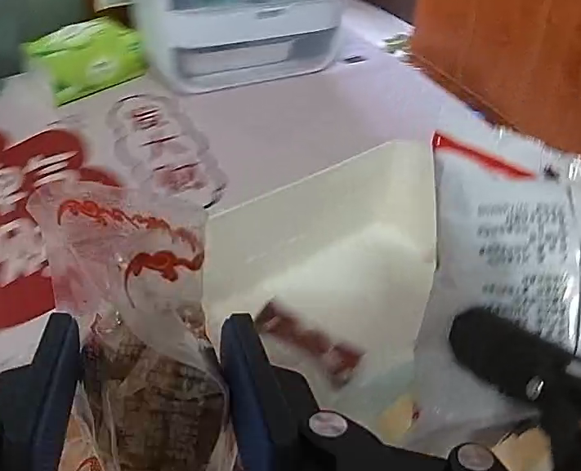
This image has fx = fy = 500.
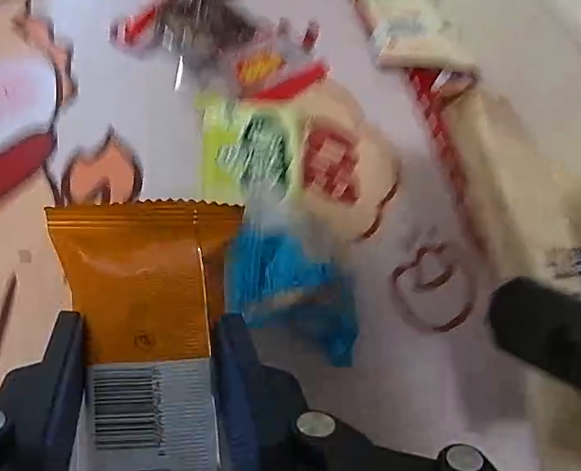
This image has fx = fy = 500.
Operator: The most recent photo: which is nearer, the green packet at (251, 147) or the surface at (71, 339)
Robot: Comparing how far the green packet at (251, 147) and the surface at (71, 339) are from the camera, the nearer is the surface at (71, 339).
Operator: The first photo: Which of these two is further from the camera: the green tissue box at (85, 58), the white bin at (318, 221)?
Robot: Of the two, the green tissue box at (85, 58) and the white bin at (318, 221), the farther is the green tissue box.
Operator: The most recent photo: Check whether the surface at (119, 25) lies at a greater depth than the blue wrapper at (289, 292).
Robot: Yes.
